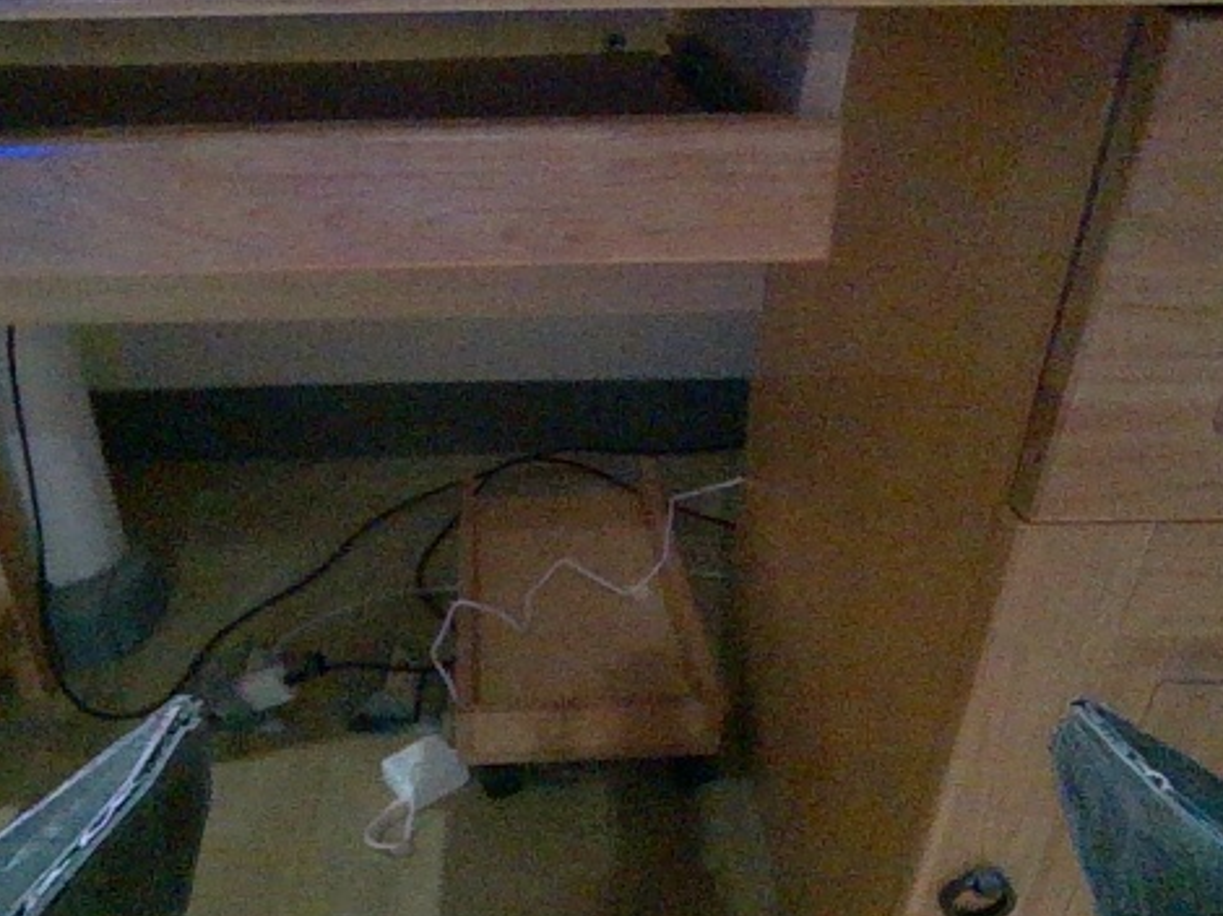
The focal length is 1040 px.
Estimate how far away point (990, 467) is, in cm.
46.2
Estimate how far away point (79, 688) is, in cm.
108.6
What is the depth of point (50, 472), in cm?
102.9
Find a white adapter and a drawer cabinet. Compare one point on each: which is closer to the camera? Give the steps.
White adapter: at (412, 774), depth ≈ 96.6 cm
Drawer cabinet: at (1193, 651), depth ≈ 47.2 cm
Compare the depths: 47.2 < 96.6
Closer to the camera: drawer cabinet
